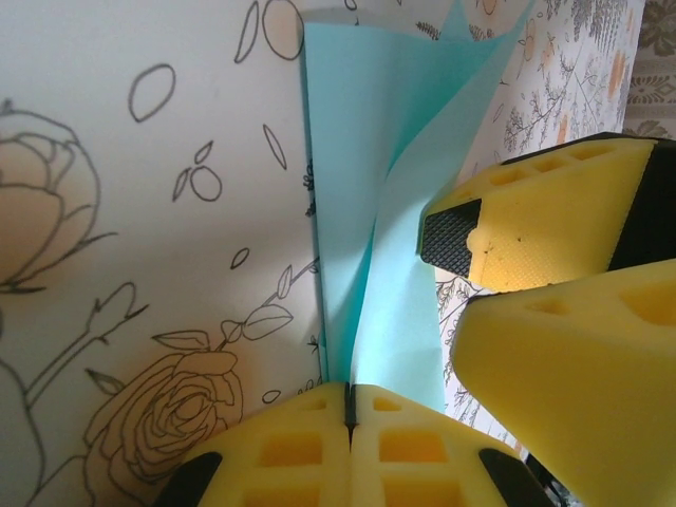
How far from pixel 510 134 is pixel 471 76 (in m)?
0.05

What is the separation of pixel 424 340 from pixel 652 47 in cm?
55.9

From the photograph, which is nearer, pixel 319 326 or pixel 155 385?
pixel 155 385

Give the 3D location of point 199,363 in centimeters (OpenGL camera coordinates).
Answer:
(-2.3, -1.7, -6.5)

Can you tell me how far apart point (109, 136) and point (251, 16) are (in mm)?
28

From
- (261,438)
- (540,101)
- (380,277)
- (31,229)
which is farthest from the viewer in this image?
(540,101)

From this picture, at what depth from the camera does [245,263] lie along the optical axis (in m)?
0.07

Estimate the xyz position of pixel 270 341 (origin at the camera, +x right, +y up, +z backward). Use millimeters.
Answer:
(-13, -16, -77)

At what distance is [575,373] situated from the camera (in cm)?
5.7

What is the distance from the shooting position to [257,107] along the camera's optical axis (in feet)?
0.21

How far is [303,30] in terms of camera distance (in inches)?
2.70

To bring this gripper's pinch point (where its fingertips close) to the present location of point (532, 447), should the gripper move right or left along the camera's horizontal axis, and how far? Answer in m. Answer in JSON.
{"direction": "right", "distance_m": 0.028}

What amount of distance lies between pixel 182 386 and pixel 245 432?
1.4 cm

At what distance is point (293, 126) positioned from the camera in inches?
2.79

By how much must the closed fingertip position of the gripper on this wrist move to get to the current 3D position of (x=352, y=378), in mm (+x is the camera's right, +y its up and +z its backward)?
(1, 5, -2)

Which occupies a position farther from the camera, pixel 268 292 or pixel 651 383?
pixel 268 292

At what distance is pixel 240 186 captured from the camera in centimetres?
6.5

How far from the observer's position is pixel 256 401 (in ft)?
0.25

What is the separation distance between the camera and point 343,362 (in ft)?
0.31

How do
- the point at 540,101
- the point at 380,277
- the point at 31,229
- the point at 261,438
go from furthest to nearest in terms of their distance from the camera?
the point at 540,101
the point at 380,277
the point at 261,438
the point at 31,229

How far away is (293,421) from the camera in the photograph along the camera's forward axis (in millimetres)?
73

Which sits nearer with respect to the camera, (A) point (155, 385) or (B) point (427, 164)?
(A) point (155, 385)

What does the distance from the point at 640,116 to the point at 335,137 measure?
59.2cm

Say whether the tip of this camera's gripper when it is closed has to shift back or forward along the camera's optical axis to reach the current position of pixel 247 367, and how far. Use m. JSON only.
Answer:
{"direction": "back", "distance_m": 0.020}

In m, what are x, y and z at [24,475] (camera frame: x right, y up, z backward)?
(-0.037, -0.026, -0.048)

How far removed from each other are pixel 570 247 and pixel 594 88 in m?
0.24

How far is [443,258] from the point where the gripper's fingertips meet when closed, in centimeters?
4.8
